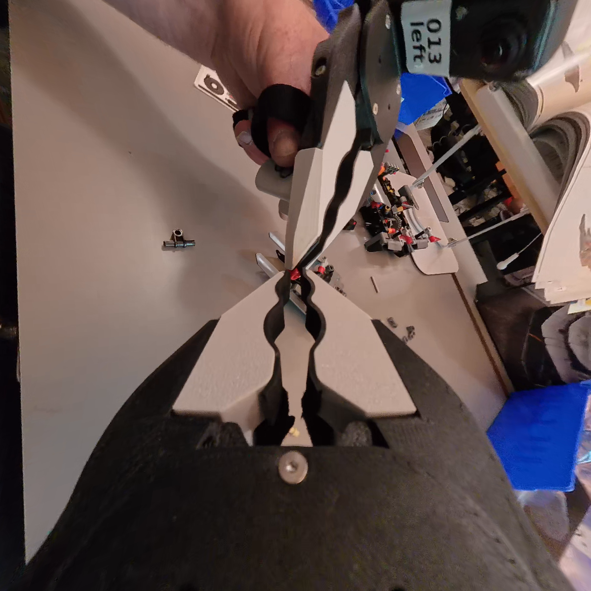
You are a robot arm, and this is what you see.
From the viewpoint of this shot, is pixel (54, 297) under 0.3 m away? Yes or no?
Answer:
Yes
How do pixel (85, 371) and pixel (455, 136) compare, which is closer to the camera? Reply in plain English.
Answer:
Pixel (85, 371) is the nearer one.
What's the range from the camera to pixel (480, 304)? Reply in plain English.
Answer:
Approximately 0.493 m.
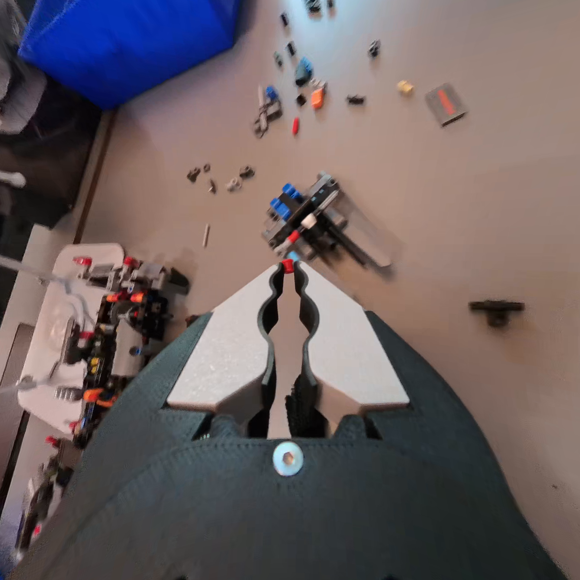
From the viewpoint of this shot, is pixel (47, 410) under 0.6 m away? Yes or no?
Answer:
Yes
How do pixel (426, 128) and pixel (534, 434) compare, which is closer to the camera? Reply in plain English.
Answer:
Pixel (534, 434) is the nearer one.
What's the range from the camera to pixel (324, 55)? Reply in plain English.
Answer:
Approximately 0.237 m.
